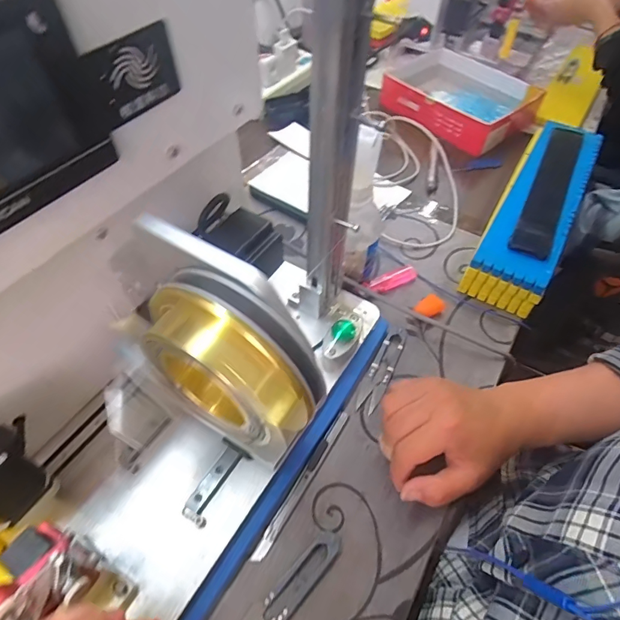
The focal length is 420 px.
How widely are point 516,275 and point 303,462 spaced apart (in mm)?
291

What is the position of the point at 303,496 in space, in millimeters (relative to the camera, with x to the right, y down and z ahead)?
(-5, 158, 356)

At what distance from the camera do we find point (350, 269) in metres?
0.463

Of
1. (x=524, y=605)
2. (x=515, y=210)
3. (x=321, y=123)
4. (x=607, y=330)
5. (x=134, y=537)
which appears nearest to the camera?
(x=524, y=605)

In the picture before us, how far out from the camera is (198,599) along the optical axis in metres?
0.301

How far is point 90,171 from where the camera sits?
23.4 centimetres

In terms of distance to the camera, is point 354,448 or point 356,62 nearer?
point 356,62

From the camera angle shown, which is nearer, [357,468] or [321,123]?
[321,123]

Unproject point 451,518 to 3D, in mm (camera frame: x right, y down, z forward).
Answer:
(133, 196, 392)

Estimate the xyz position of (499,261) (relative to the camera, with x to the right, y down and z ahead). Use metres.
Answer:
(0.205, -0.052, 0.453)

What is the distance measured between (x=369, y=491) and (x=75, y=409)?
0.841 ft

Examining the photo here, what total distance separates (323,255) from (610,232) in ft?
1.912

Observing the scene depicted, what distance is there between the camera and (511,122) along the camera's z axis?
2.162 feet

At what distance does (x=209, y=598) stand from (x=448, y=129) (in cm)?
66.6

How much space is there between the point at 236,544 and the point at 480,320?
13.10 inches

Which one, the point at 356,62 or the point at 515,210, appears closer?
the point at 356,62

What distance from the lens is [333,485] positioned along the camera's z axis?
1.187 feet

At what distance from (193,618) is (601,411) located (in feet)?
1.165

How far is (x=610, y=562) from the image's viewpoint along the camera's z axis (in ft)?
0.638

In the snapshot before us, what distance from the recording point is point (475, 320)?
470mm

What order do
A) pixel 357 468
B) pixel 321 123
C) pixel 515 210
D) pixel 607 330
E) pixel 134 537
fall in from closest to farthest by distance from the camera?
pixel 321 123
pixel 134 537
pixel 357 468
pixel 515 210
pixel 607 330

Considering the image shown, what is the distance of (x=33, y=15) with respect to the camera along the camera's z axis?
0.182 meters

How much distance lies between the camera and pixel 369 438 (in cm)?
38.8
